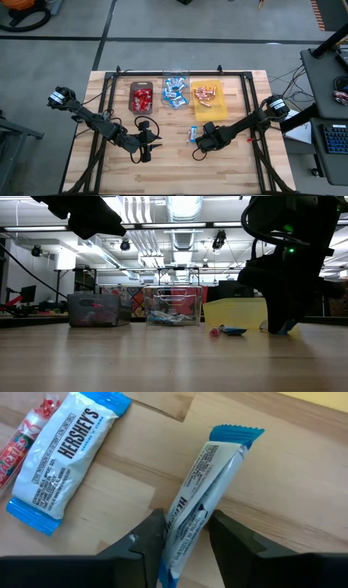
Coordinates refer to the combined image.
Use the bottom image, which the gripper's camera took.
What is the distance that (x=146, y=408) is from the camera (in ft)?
0.33

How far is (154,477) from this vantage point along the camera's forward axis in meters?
0.10

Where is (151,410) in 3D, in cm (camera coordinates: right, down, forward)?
(-1.2, -4.5, 10.0)

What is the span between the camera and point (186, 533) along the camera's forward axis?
81mm

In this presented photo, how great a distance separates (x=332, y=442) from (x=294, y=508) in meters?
0.04

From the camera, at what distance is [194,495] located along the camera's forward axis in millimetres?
82

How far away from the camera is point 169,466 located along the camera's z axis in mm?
100

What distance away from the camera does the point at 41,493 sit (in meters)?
0.09

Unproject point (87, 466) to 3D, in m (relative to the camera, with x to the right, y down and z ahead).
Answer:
(-0.047, -0.012, 0.098)

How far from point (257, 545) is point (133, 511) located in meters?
0.06

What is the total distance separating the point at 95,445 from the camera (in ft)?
0.31

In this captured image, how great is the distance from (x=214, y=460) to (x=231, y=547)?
0.129ft

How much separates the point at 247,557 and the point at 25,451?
12.3cm

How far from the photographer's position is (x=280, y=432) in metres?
0.10
